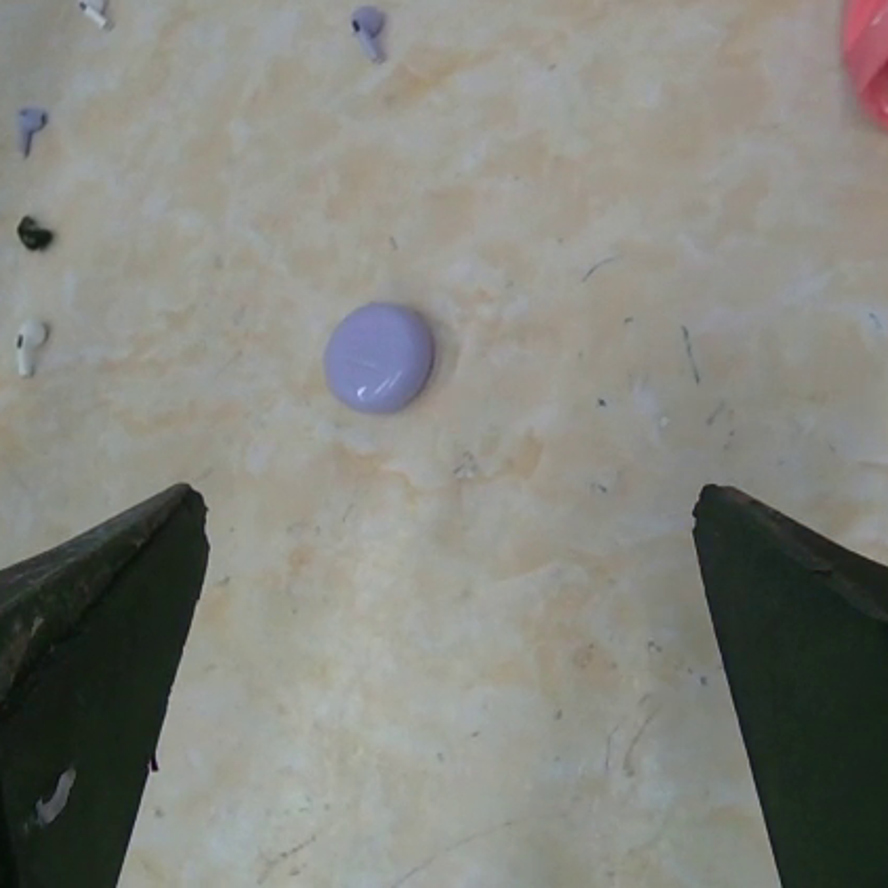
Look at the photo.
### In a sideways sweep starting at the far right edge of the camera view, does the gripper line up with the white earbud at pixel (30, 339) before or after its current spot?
after

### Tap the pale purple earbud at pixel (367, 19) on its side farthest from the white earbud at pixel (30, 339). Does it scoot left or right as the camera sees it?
left

